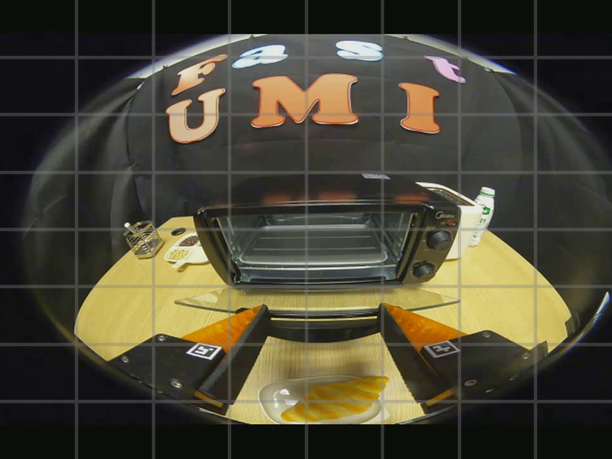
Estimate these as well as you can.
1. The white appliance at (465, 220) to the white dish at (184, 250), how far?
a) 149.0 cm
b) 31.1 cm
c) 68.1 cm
c)
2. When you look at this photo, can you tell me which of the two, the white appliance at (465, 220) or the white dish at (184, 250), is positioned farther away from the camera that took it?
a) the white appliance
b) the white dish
b)
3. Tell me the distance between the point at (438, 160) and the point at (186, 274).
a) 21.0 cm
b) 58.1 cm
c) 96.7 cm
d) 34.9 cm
c)
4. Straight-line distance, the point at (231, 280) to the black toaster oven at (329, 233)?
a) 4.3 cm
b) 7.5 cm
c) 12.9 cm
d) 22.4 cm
d)
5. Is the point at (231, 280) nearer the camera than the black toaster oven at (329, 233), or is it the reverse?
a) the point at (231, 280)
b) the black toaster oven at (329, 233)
a)
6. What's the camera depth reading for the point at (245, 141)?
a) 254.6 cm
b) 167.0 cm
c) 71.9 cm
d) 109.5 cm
c)
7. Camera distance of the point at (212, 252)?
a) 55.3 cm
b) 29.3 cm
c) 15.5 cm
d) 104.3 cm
b)
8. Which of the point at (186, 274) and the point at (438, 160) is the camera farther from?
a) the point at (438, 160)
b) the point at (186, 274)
a)
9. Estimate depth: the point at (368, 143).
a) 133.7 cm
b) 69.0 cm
b)
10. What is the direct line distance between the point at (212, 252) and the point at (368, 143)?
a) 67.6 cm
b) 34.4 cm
a)
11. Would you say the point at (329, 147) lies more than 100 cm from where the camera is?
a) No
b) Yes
a)
